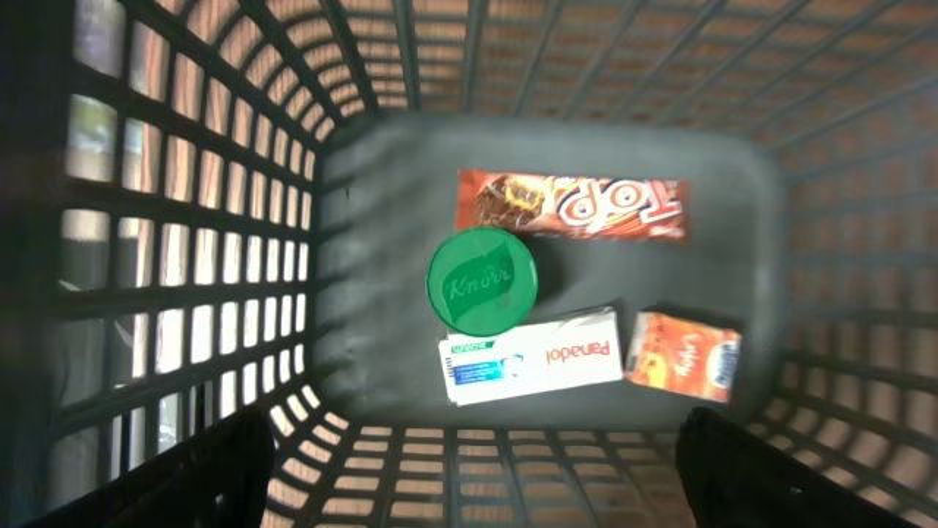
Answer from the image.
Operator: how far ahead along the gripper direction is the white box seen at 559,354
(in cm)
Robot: 20.4cm
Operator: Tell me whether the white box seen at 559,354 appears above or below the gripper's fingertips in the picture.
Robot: Above
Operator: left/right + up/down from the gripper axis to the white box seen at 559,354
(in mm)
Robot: Right by 62mm and down by 133mm
